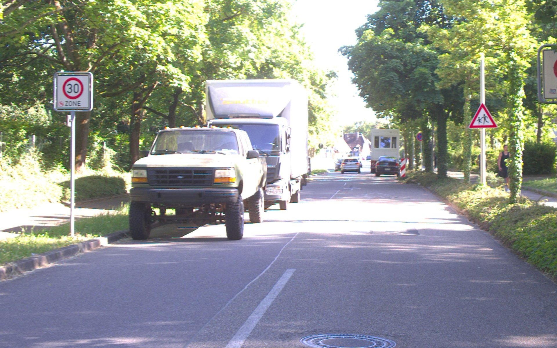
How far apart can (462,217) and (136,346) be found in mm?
17890

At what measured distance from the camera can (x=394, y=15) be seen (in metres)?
47.3

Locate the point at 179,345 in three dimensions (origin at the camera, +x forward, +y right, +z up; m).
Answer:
(7.93, -0.77, -1.39)

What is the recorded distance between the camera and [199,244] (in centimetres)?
1697

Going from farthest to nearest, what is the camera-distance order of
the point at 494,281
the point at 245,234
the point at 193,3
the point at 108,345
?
the point at 193,3
the point at 245,234
the point at 494,281
the point at 108,345

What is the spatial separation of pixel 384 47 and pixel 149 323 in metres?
36.1

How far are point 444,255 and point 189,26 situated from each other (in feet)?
44.8

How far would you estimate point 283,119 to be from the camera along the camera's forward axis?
26.8 m

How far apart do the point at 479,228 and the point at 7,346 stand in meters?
14.4

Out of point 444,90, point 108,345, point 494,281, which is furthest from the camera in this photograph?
point 444,90

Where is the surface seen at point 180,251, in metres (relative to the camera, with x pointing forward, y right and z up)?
(15.84, -1.54, -1.28)

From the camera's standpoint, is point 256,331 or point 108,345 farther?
point 256,331

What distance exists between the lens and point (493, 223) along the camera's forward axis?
2171 cm

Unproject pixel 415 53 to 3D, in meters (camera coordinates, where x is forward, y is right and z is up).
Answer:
(44.25, 6.20, 5.18)

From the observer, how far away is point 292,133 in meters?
27.9

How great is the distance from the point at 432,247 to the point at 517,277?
371cm

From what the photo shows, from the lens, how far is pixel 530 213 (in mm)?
19095

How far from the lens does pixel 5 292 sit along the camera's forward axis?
36.7ft

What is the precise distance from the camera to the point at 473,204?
26911mm

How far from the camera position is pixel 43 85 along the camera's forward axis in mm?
34864

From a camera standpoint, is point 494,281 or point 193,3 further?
point 193,3

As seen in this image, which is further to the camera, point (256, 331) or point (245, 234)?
point (245, 234)

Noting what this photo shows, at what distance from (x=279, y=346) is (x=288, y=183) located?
18.7m
